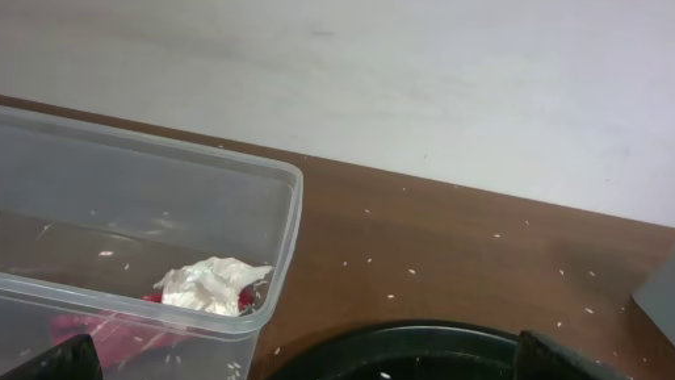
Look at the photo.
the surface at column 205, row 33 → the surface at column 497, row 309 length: 488 mm
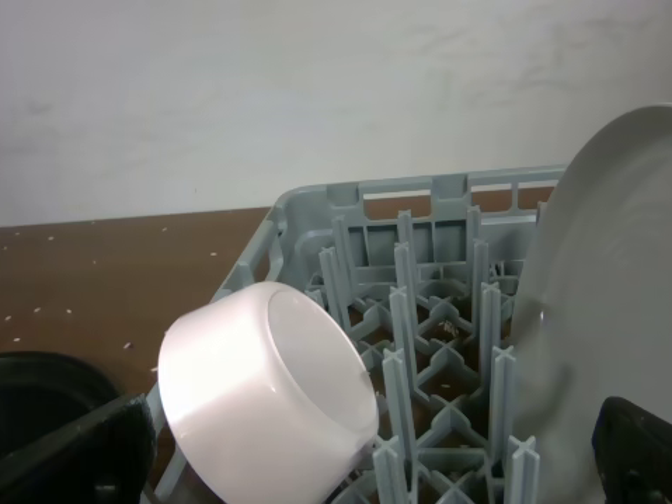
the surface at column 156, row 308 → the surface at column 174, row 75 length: 314 mm
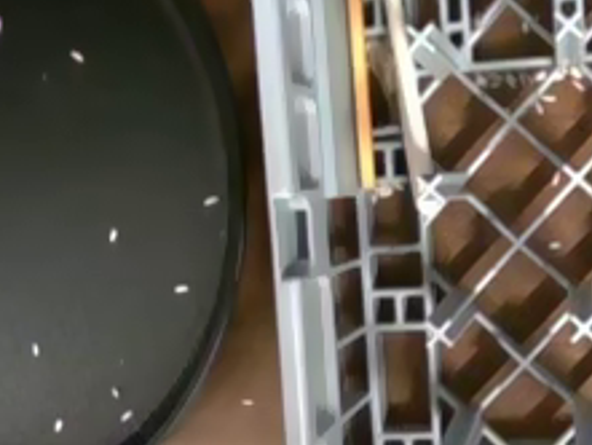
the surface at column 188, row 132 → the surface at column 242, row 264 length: 70 mm
